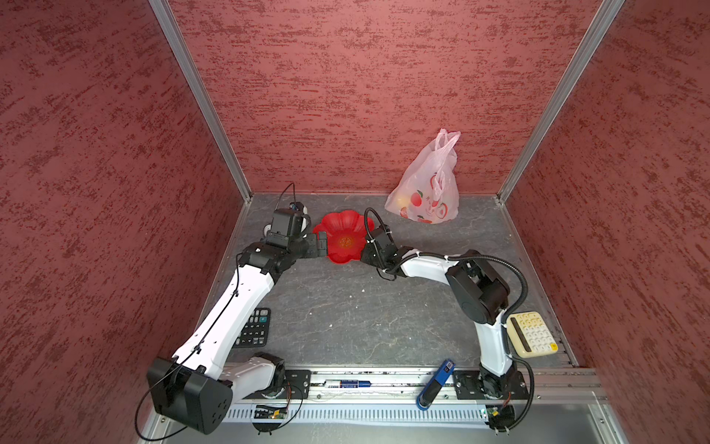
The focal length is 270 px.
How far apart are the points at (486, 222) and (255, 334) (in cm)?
97.7
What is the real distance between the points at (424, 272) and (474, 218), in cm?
63.0
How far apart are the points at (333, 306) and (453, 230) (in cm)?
57.8
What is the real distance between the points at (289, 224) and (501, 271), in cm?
81.7
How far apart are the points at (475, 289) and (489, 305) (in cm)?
3.8
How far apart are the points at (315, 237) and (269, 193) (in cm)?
65.8
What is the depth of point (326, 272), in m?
0.987
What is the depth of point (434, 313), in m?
0.892
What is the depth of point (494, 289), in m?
0.549
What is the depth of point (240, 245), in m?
1.058
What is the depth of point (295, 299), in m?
0.919
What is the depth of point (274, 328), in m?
0.858
